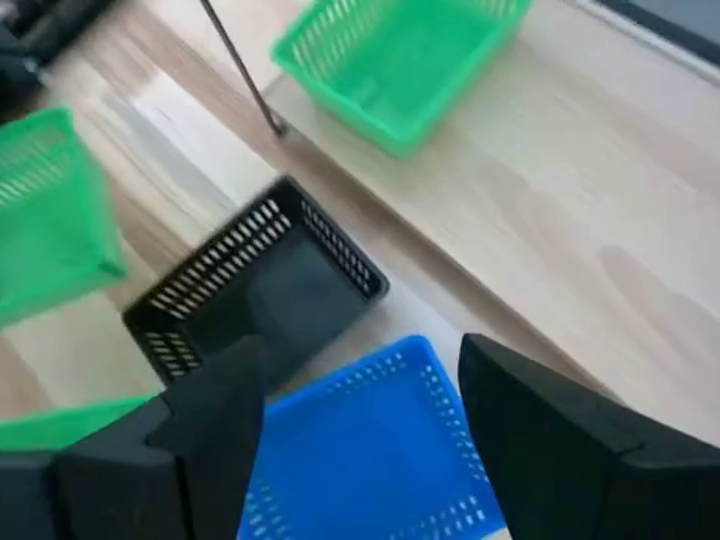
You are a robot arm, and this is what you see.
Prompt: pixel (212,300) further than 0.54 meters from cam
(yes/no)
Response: no

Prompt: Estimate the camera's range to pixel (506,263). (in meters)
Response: 0.315 meters

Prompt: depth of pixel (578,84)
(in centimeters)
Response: 34.3 centimeters

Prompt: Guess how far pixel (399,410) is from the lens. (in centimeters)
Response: 34.1 centimeters

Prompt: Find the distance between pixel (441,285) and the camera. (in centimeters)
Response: 36.1 centimeters

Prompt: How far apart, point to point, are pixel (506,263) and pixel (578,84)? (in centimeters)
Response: 13.7 centimeters

